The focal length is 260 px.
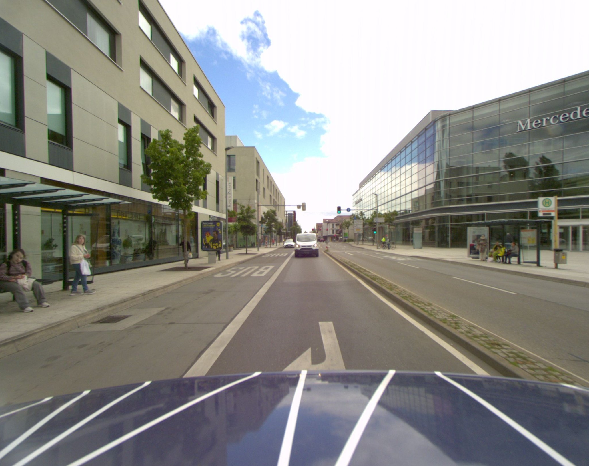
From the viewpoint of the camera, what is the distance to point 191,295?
810cm

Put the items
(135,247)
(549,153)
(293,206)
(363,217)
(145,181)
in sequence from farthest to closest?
(549,153) → (363,217) → (293,206) → (135,247) → (145,181)

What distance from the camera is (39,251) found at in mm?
8599

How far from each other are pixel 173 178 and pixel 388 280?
9907 mm

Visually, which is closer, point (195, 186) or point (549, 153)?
point (195, 186)

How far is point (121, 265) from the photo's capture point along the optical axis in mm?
13493

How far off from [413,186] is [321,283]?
3592 cm

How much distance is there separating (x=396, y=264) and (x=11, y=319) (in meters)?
13.8

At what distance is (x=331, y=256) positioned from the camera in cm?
1821

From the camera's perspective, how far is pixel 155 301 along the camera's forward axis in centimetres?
745

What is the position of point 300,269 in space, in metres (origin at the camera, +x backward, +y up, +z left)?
(-13.34, -1.92, -0.33)

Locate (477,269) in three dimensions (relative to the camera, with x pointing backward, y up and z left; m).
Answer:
(-11.30, -1.66, -8.25)

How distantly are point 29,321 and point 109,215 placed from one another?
24.6 feet

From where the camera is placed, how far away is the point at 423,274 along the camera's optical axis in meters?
10.1

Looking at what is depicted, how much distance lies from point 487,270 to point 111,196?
1693 cm

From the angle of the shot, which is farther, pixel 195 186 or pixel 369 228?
pixel 369 228

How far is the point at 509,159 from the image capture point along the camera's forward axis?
63092 millimetres

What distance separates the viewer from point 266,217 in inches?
1746

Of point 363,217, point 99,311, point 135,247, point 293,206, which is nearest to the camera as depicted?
point 99,311

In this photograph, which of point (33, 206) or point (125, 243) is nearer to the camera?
point (33, 206)

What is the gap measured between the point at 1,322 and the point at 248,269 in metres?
9.83

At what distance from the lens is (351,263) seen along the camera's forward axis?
497 inches

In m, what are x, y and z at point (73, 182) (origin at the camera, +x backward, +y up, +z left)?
(-9.75, 1.80, 7.95)
